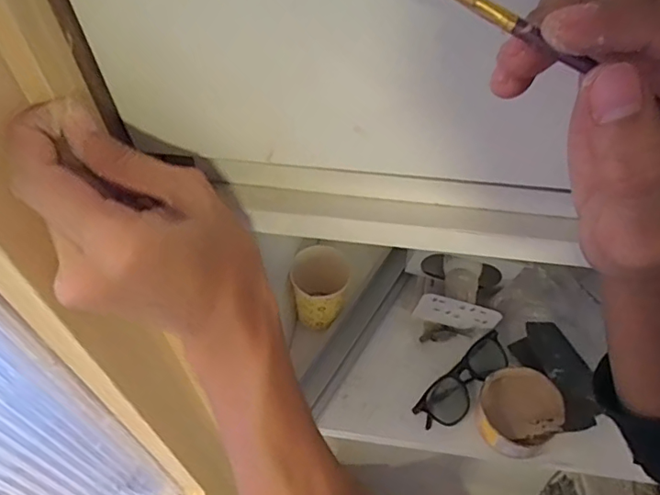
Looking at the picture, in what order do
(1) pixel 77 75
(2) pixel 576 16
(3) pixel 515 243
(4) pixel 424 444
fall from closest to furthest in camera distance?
(2) pixel 576 16
(1) pixel 77 75
(3) pixel 515 243
(4) pixel 424 444

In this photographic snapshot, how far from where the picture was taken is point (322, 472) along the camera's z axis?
262 mm

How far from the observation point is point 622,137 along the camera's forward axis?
0.13 meters

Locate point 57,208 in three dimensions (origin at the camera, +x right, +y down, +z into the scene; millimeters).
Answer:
(-102, -15, 200)

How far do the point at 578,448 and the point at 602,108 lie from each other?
47.7 centimetres

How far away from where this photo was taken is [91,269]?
20.5cm

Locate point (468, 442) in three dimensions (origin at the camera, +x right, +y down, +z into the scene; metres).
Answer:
(0.148, 0.207, 0.543)

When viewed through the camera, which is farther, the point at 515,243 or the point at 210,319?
the point at 515,243

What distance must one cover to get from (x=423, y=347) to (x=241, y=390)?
0.40m

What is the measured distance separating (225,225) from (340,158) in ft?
0.22

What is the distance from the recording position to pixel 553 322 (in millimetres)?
609

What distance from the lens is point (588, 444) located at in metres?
0.50

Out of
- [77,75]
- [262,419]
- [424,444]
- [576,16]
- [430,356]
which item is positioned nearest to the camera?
[576,16]

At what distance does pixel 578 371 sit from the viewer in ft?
1.80

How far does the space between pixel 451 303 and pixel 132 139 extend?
1.348ft

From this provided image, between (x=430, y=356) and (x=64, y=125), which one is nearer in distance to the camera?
(x=64, y=125)

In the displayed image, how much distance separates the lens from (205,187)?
0.794ft

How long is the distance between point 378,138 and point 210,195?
83 mm

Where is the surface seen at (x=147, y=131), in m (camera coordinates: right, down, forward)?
(-0.091, -0.059, 0.265)

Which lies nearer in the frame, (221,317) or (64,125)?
(64,125)

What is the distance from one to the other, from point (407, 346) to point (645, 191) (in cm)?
50.5

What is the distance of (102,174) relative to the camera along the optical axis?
8.77 inches

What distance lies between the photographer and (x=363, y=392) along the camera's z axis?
0.58 m
